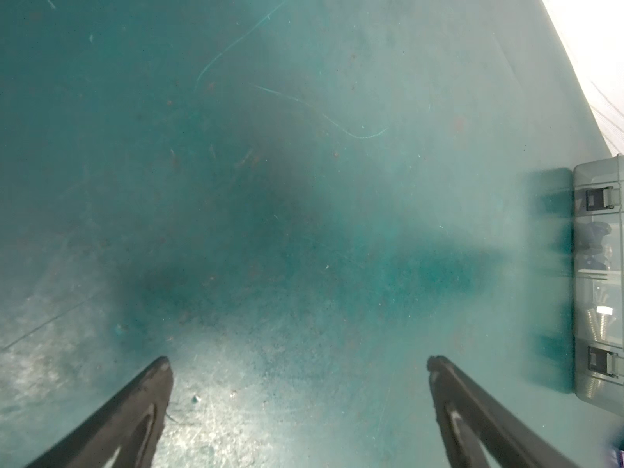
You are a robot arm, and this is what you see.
Give me the depth of point 212,436. In millimeters, please. Return JSON.
Answer: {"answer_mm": 134}
Could you figure out which of point 405,106 and point 348,70 is farther away? Return JSON.
Answer: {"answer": "point 405,106"}
Which of point 376,152 and point 164,234 is at the greater distance from the camera? Return JSON.
Answer: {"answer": "point 376,152"}
need distance point 405,106 to point 207,203
In millimeters, please. Return JSON.
Answer: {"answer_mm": 173}
